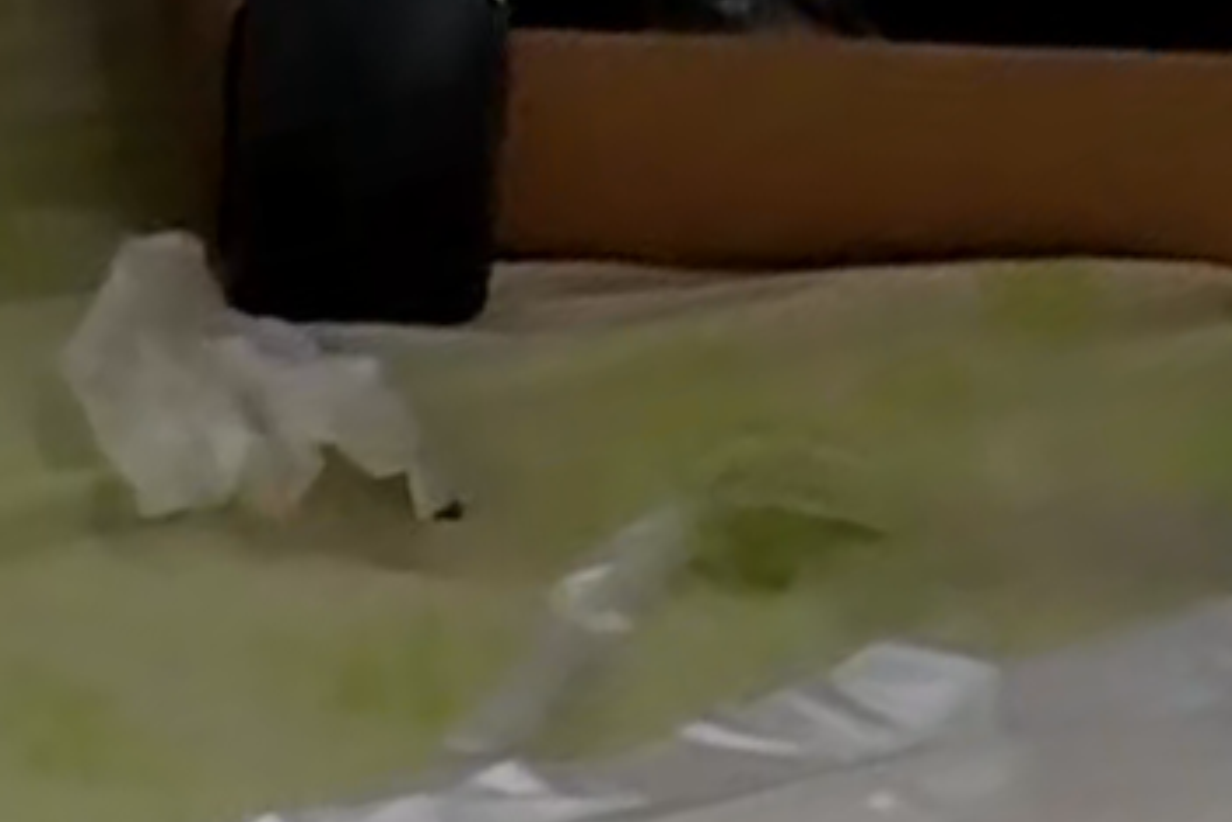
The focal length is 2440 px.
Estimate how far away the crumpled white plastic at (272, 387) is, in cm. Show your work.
Edge pixels: (109, 264), (462, 507)
Real size: about 11.9 cm
Apparent size = sqrt((462 - 109)^2 + (507 - 264)^2) = 429 px
Depth = focal length * real size / apparent size = 2440 * 11.9 / 429 = 67.7 cm
